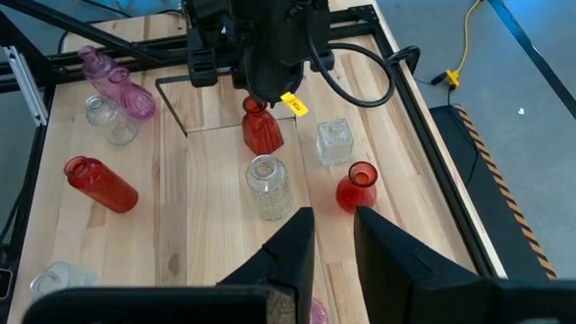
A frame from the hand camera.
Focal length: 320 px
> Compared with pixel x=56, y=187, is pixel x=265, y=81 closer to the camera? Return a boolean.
True
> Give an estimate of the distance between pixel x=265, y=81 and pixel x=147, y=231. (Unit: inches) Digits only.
14.3
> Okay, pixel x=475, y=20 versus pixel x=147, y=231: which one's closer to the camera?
pixel x=147, y=231
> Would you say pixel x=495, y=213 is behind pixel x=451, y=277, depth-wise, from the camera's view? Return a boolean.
True
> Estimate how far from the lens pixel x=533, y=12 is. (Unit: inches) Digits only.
79.4
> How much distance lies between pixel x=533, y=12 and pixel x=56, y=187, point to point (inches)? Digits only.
106.0
